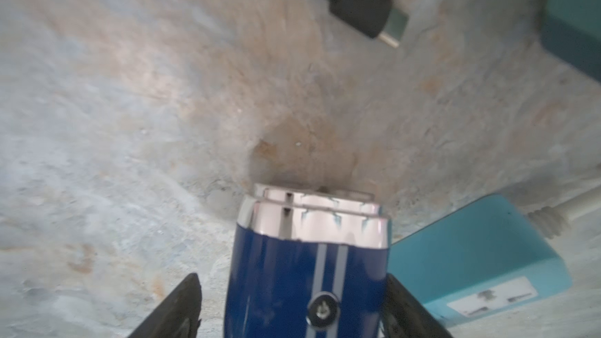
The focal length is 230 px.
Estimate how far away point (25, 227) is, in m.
0.10
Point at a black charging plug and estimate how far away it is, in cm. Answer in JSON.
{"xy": [358, 3], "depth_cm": 5.6}
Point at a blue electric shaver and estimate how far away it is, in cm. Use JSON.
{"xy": [307, 254], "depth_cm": 6.9}
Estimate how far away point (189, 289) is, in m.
0.08
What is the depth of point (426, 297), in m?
0.11
